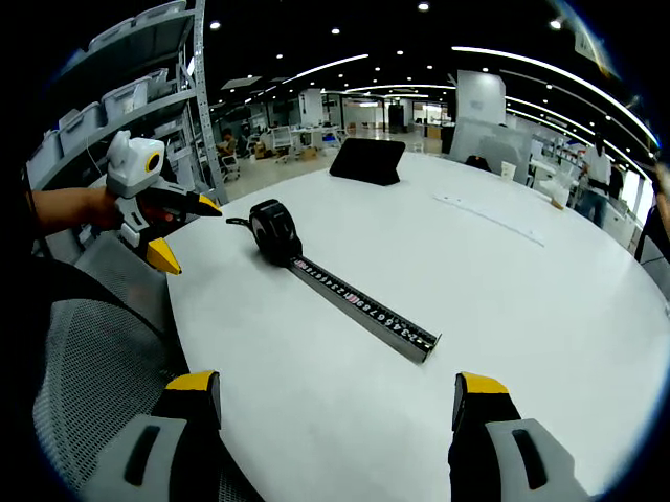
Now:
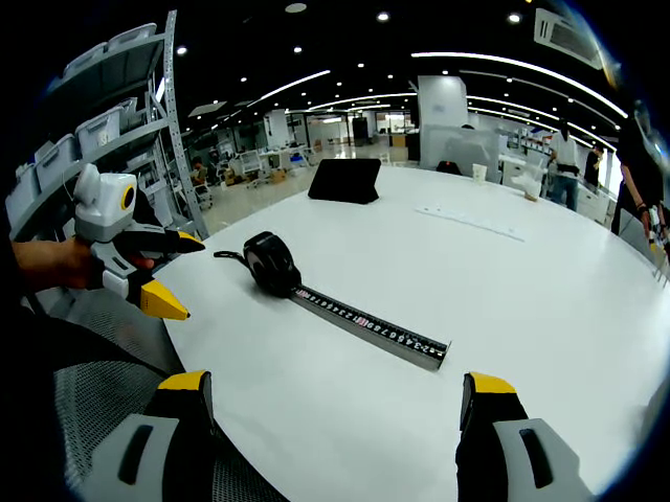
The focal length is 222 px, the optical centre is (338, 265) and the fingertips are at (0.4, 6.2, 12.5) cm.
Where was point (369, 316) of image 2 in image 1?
[360, 294]
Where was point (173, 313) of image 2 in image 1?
[168, 268]
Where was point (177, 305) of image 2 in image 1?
[172, 262]
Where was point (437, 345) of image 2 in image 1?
[427, 335]
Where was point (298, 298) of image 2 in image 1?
[296, 268]
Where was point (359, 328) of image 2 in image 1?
[349, 305]
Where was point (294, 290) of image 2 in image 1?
[293, 260]
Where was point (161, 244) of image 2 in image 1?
[181, 204]
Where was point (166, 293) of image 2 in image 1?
[167, 250]
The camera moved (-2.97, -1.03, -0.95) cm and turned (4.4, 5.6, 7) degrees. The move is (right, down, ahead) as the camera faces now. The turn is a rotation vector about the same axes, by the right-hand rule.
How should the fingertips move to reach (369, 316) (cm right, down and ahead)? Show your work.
In image 1: (360, 294)
Lens distortion: small
Corrected for the turn = (360, 294) rotated by (-4.4, -5.6, -7) degrees = (343, 310)
Disparity in x = 343 - 369 = -26 px
Pixels from centre = 343 - 338 = 5 px
Depth = (focal length * move right - pixels from centre * move ahead) / disparity = (222 * (-2.97) - 5 * (-0.95)) / (-26) = (-659.34 - (-4.75)) / (-26) = -654.59 / (-26) = 25.2 cm
Right of the camera = (x - centre x) * depth / focal length = (369 - 338) * 25.2 / 222 = 3.5 cm
Down from the camera = (y - centre y) * depth / focal length = (316 - 265) * 25.2 / 222 = 5.8 cm
Offset = (right, down, depth) - fingertips = (3.5, 5.8, 25.2) - (0.4, 6.2, 12.5) = (3.1, -0.4, 12.7) cm
Between the fingers? no
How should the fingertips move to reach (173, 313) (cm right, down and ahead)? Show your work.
In image 1: (168, 268)
Lens distortion: too large to triangulate
Depth by eye ≈ 14.5 cm
Right of the camera ≈ -13.8 cm
Down from the camera ≈ 3.9 cm
Offset = (right, down, depth) - fingertips = (-13.8, 3.9, 14.5) - (0.4, 6.2, 12.5) = (-14.2, -2.3, 2.0) cm
Between the fingers? no
